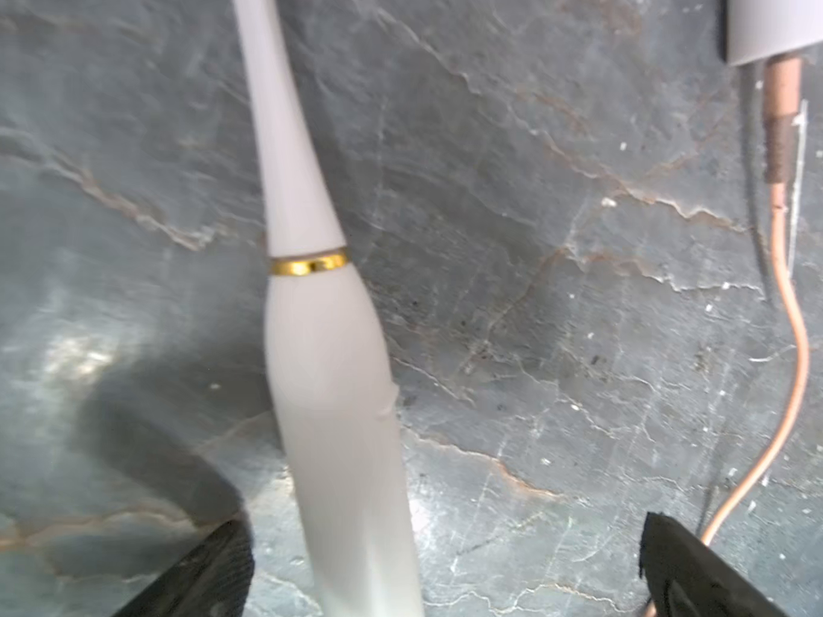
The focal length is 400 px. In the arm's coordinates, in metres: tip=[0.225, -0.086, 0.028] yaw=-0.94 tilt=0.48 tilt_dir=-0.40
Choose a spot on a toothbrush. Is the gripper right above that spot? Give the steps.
Toothbrush: pixel (362, 610)
Where the gripper would land: (419, 499)
Gap right in the picture ~ -0.020 m
Gap up in the picture ~ -0.015 m
Picture right, in the arm's axes = (cos(yaw), sin(yaw)) = (cos(-0.94), sin(-0.94)) = (0.590, -0.808)
Picture up, in the arm's axes = (-sin(yaw), cos(yaw)) = (0.808, 0.590)
Move = gap right * picture right + gap up * picture up = -0.020 * (0.590, -0.808) + (-0.015) * (0.808, 0.590) = (-0.024, 0.007) m
Goal = tip + move = (0.225, -0.086) + (-0.024, 0.007) = (0.201, -0.079) m
Length of the move = sqrt((-0.024)**2 + 0.007**2) = 0.025 m
Lined up (within 0.02 m)? 0.025 >= 0.02, so no
